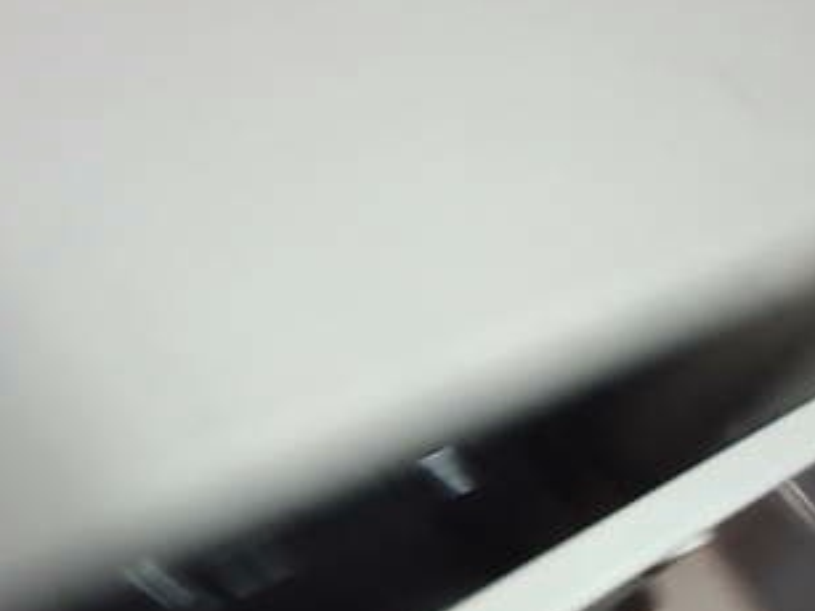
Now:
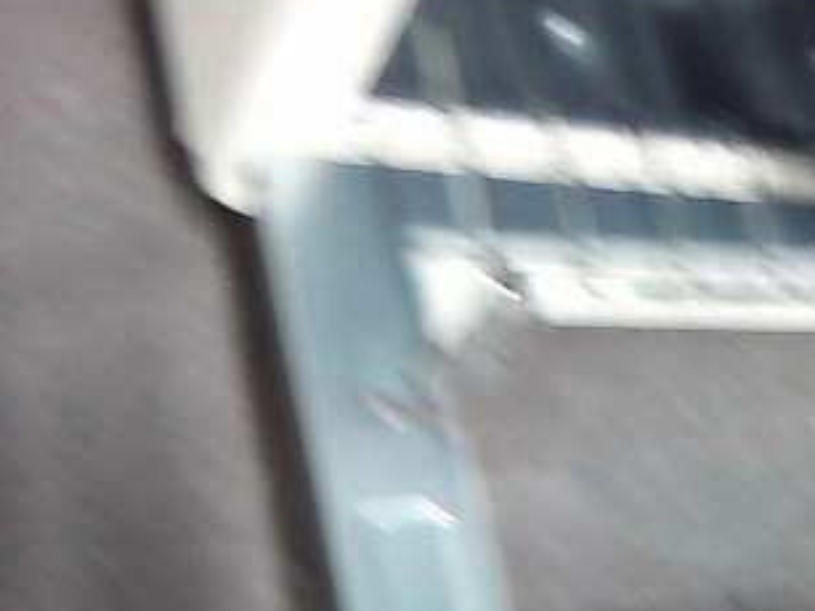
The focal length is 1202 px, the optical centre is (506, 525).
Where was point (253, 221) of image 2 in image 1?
out of view
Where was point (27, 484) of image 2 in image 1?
out of view
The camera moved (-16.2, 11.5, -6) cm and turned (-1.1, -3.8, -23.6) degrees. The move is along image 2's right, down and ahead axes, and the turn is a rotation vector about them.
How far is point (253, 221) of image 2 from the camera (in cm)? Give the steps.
Same point in image 1: out of view, so can't triangulate
Depth ≈ 29.6 cm
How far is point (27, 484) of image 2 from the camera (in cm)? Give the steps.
Same point in image 1: out of view, so can't triangulate
Depth ≈ 24.9 cm
